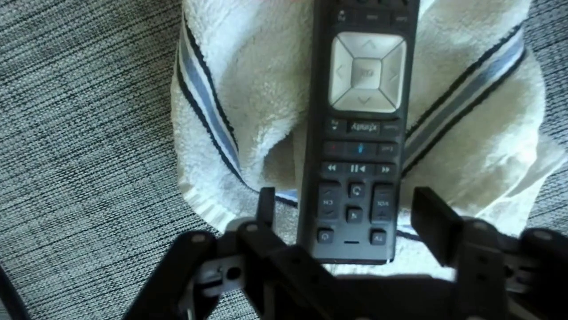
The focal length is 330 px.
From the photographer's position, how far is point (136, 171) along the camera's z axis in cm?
21.3

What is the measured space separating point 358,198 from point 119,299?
7.45 inches

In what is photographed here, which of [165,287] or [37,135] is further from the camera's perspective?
[37,135]

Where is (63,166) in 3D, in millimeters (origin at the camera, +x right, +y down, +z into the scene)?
(-146, 3, 213)

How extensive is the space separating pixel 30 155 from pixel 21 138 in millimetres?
12

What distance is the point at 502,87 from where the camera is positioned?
6.25 inches

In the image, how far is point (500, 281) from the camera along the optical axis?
86mm

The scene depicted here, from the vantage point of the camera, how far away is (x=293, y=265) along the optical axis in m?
0.09

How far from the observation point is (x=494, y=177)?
0.16 meters

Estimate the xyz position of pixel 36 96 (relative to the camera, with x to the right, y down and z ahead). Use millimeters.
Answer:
(-156, -41, 204)

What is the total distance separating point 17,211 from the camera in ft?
0.73

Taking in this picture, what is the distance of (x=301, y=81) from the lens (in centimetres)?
16.4

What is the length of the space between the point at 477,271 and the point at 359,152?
2.94 inches

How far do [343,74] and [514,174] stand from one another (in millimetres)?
96

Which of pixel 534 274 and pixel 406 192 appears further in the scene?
pixel 406 192

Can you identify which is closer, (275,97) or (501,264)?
(501,264)

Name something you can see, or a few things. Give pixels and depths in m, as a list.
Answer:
- remote (359,134): 0.151 m
- striped towel (264,84): 0.167 m

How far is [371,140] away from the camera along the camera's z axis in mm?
153
